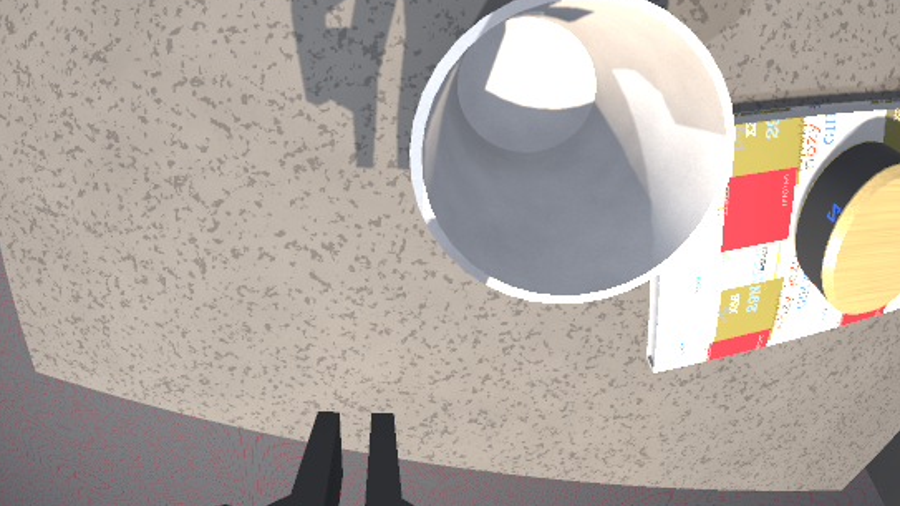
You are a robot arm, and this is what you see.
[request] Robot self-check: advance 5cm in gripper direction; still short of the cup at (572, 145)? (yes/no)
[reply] Yes
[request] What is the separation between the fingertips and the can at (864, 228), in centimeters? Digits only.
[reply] 23.3
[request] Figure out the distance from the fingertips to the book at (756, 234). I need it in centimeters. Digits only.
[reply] 21.1
